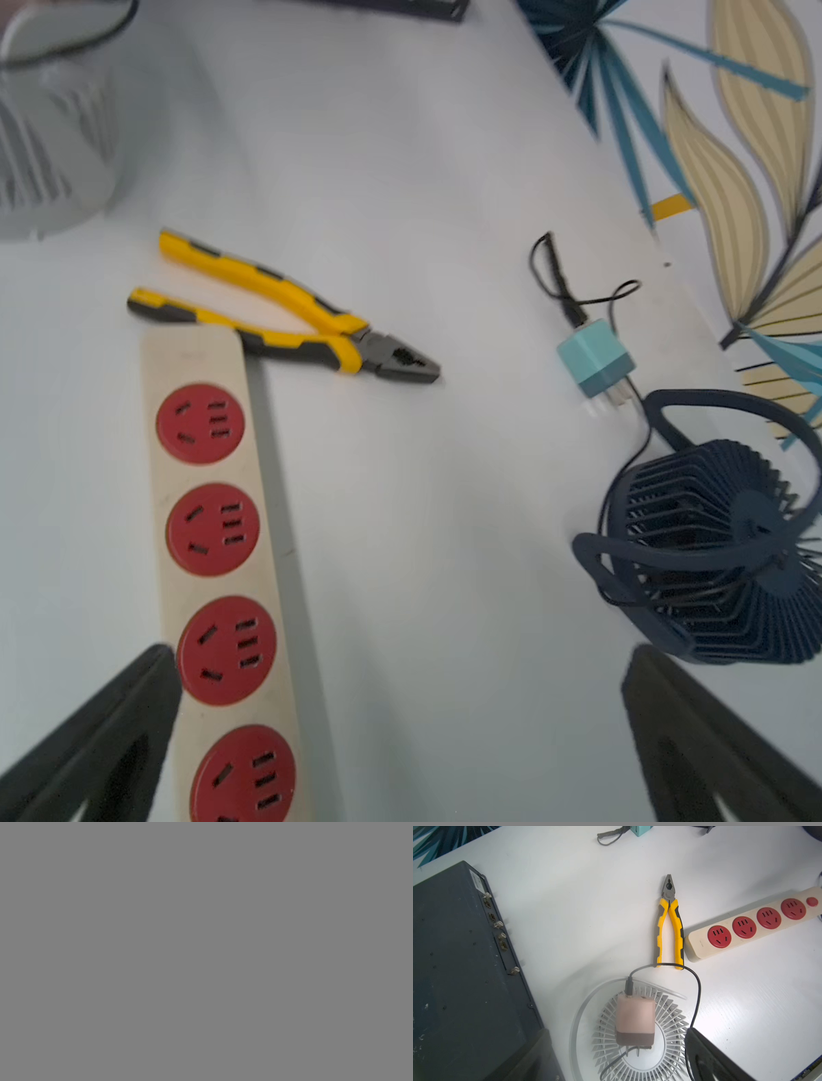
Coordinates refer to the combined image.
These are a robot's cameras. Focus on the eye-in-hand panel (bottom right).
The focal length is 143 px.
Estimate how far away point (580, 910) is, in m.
0.290
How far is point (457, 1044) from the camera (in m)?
0.202
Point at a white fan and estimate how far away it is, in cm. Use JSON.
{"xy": [669, 1024], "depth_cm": 18.0}
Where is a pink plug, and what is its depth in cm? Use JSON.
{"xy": [634, 1015], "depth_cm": 15.1}
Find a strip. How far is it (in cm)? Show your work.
Location: (751, 925)
Endpoints: (749, 910), (759, 937)
Apparent span = √((759 - 749)² + (937 - 910)²) = 29 px
Actual span ≈ 4.7 cm
Depth = focal length · actual span / apparent span = 143 · 4.7 / 29 = 23.2 cm
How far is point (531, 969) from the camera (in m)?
0.266
